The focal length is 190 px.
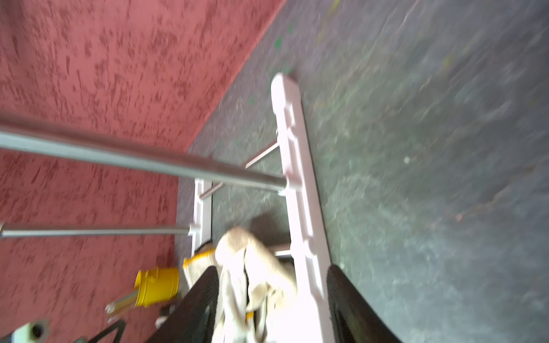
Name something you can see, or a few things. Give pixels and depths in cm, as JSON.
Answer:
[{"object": "gloves", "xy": [246, 267], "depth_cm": 29.1}]

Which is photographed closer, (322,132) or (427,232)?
(427,232)

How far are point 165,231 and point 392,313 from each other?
0.48 metres

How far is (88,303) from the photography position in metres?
0.61

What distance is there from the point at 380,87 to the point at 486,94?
0.10 metres

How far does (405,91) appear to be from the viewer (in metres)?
0.22

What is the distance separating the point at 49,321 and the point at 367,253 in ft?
2.90

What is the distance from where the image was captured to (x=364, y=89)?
0.26 meters

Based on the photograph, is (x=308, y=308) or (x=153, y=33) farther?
(x=153, y=33)

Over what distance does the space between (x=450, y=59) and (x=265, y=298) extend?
1.218ft

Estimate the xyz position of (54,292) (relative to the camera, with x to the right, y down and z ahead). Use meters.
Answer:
(-0.657, 0.353, 0.581)

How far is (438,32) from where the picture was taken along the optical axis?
8.07 inches

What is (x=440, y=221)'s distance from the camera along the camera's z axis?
0.18 m

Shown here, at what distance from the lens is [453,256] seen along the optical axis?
0.17 meters

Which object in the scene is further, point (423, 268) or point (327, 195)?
point (327, 195)

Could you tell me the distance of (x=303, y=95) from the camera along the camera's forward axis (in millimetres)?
347

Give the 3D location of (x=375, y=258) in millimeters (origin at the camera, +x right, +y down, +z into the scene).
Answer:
(117, 95, 215)

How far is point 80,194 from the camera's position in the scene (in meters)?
0.71
